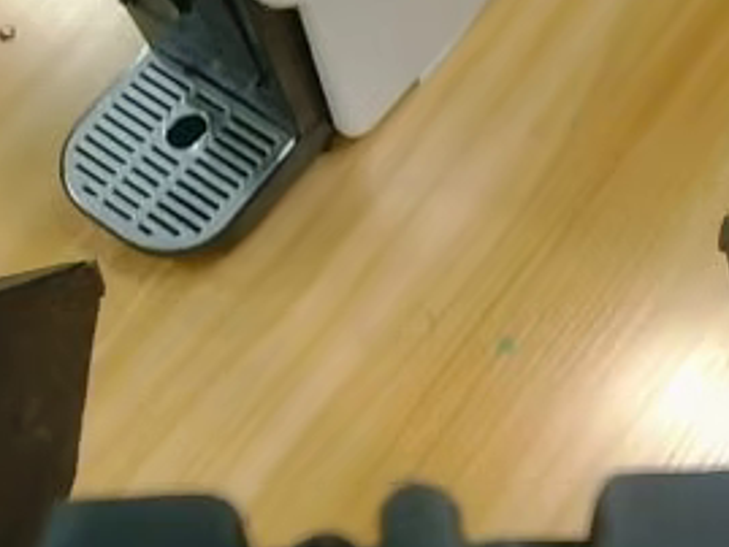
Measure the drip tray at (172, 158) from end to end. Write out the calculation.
Physical span: about 7.4 cm
Opposite edges: (119, 237), (217, 90)
Span in the image = sqrt((217 - 119)^2 + (237 - 90)^2) = 177 px
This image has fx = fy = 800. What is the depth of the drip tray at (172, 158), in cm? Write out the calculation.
Depth = focal length * physical span / span in the image = 800 * 7.4 / 177 = 33.4 cm
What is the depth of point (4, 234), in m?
0.35
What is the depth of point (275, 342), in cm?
32.9
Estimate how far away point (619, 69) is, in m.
0.36
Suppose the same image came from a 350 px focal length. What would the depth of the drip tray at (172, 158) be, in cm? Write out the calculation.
Depth = focal length * physical span / span in the image = 350 * 7.4 / 177 = 14.6 cm
